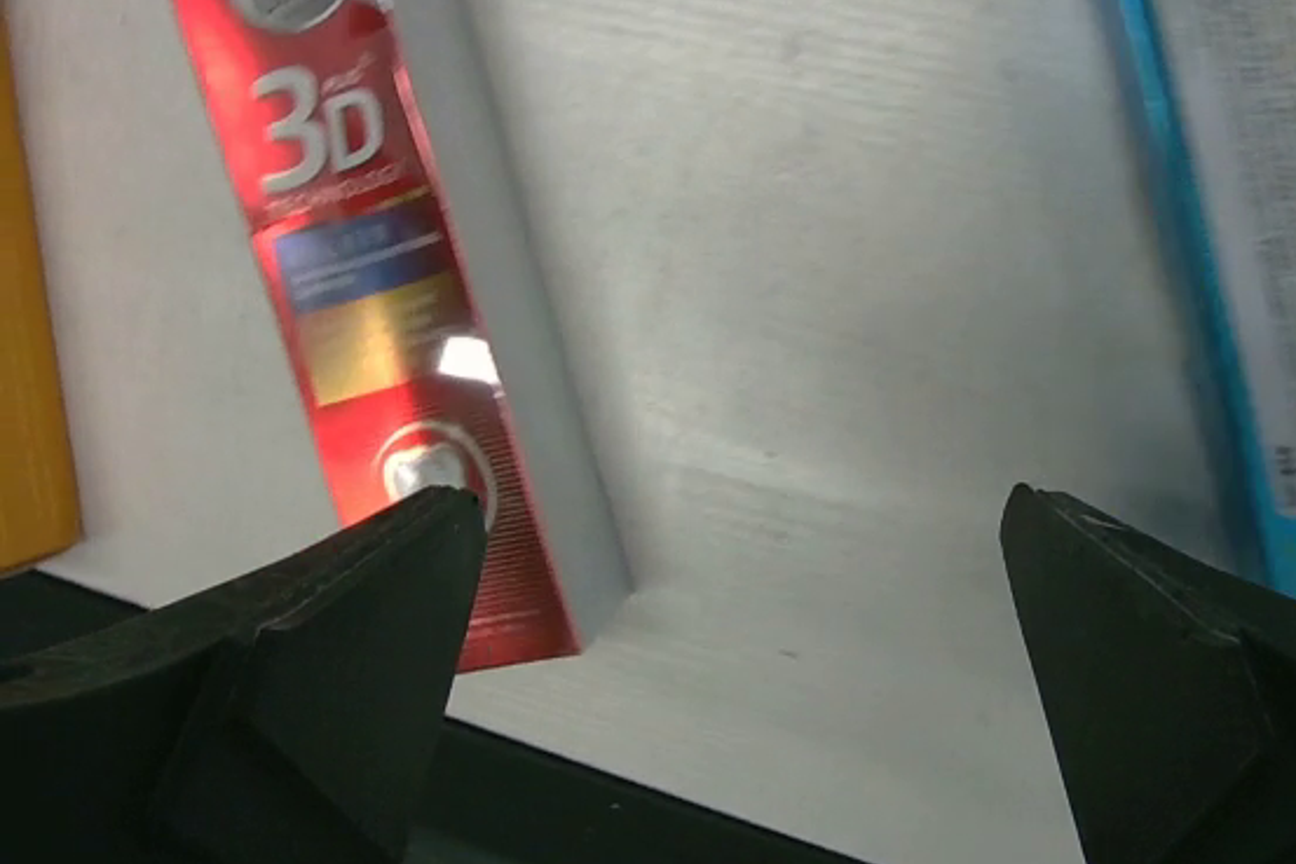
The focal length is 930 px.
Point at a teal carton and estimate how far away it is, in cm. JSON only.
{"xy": [1257, 15], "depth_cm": 17.5}
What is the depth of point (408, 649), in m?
0.123
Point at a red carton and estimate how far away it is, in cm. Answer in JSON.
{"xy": [319, 10], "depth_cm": 21.6}
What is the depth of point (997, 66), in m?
0.225
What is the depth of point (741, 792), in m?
0.270
